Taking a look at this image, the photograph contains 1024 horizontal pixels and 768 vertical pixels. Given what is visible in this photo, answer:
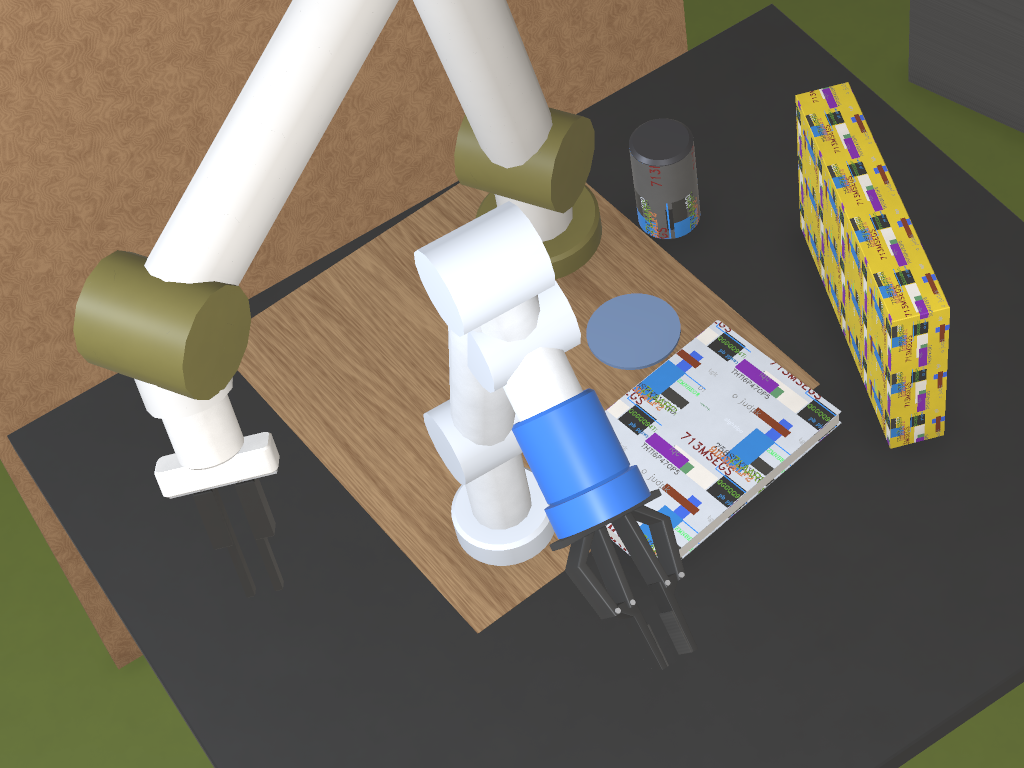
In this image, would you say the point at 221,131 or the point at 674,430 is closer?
the point at 221,131

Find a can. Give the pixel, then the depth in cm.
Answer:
(665, 178), 216.8 cm

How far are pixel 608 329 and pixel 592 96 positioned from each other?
60.8cm

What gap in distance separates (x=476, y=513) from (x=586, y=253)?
1.174 ft

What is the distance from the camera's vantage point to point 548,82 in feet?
8.665

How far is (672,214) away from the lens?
221.2 cm

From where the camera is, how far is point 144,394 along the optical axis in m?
1.795

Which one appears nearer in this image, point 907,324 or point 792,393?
point 907,324

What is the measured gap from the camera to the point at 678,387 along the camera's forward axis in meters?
2.106

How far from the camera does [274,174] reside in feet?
5.771

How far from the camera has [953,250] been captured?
2.189 m

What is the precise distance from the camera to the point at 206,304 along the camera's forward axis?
5.696 feet

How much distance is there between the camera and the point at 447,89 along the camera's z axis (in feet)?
8.362

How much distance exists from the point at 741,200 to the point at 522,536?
1.605 feet

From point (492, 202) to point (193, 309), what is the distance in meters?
0.601

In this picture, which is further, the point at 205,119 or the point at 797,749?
the point at 205,119

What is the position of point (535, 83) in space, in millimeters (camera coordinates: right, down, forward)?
(23, -289, 2051)

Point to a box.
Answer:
(872, 266)

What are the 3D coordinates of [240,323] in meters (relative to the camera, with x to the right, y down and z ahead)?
(-0.229, -0.051, 1.796)
